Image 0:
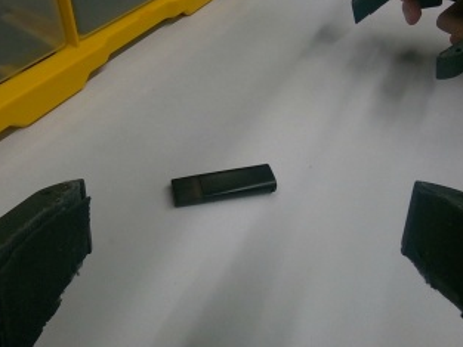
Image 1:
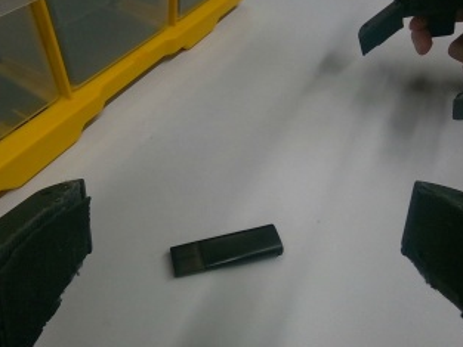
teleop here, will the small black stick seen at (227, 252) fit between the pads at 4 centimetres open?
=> yes
